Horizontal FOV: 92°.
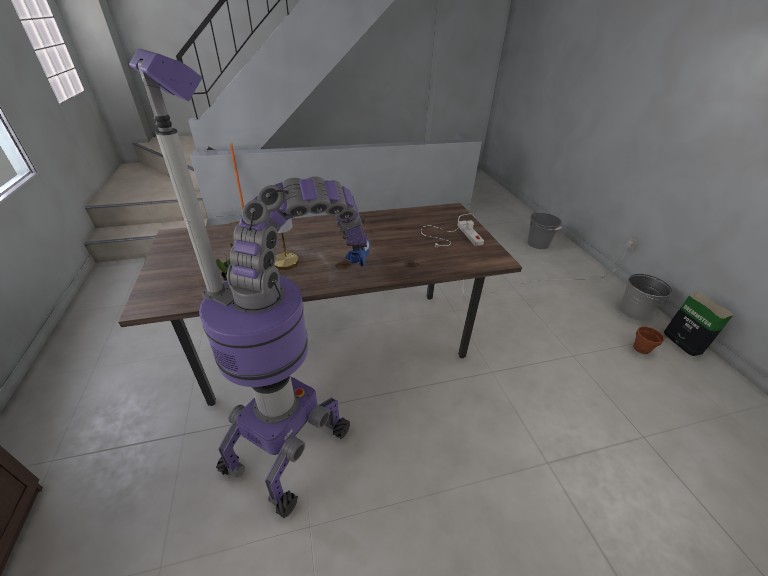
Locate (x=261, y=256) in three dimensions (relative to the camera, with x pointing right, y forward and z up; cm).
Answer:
(-39.0, 117.6, 10.0)

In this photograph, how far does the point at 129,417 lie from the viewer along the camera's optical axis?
2.018 metres

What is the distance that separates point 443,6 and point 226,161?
288.2cm

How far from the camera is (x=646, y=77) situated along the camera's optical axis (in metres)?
2.737

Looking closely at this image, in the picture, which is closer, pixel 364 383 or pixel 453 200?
pixel 364 383

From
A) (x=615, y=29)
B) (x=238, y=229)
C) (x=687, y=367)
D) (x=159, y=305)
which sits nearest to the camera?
(x=238, y=229)

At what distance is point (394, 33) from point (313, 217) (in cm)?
296.0

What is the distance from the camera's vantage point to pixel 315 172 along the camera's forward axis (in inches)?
135.91

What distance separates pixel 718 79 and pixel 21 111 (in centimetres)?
456.1

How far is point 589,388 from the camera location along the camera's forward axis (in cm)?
225.9

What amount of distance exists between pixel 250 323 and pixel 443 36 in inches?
169.00

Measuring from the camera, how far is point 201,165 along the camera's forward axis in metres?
3.168

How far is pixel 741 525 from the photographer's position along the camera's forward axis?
5.504 ft

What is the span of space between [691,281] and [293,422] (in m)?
2.837

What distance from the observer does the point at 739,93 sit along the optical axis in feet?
7.225

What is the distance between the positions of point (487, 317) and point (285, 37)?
2672mm

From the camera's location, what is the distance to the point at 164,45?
3616 millimetres

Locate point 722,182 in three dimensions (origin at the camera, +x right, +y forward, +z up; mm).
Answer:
(2154, 2350, 671)

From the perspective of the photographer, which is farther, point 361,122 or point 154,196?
point 361,122

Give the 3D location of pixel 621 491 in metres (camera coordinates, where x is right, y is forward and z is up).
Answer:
(1.146, 1.781, -0.982)

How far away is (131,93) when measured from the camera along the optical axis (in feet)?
11.872

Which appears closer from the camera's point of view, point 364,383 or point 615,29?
point 364,383

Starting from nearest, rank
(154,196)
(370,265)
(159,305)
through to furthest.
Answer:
1. (159,305)
2. (370,265)
3. (154,196)
